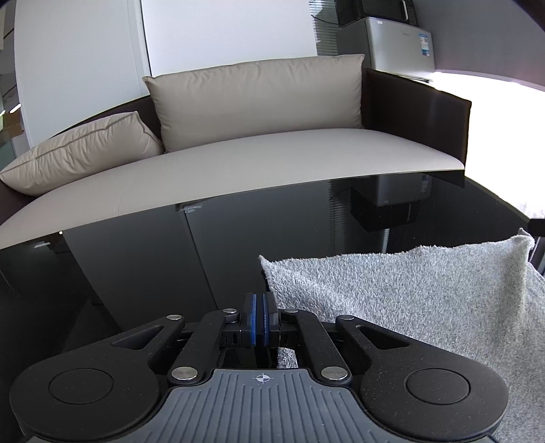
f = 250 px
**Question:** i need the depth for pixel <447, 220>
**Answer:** 25.6 cm

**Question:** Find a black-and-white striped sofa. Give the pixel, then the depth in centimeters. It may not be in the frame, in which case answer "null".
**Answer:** null

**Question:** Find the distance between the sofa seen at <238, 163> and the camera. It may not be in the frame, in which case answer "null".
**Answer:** 68.1 cm

